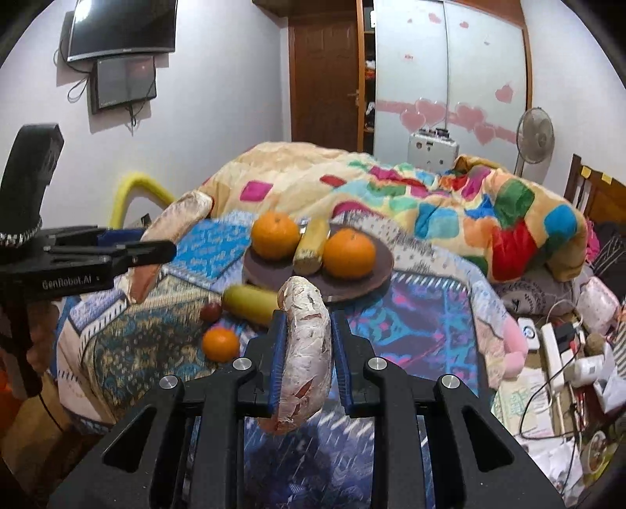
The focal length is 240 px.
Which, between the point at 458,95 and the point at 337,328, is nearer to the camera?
the point at 337,328

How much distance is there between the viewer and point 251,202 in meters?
0.640

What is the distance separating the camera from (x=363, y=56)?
1409mm

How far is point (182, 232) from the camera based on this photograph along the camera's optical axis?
0.171m

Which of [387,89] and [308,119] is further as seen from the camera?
[308,119]

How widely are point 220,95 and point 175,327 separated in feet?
6.270

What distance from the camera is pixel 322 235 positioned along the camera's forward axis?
31.5 cm

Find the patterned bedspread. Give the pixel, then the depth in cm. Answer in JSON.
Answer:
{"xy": [422, 313], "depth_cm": 23.7}

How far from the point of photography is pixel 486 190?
589mm

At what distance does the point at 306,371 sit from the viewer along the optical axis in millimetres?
93

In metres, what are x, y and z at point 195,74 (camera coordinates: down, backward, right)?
(-1.277, -1.171, -0.759)

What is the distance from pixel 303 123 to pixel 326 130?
29.7cm

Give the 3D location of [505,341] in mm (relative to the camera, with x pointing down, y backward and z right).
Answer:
(167, -347, 408)

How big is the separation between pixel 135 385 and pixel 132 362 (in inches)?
1.23

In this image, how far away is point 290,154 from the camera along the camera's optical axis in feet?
2.730

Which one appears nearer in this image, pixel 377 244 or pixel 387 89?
pixel 377 244

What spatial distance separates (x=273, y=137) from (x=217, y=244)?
2.461m

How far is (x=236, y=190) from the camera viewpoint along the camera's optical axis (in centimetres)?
70.5

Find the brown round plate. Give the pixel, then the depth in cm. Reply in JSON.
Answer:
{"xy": [375, 274], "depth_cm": 27.8}
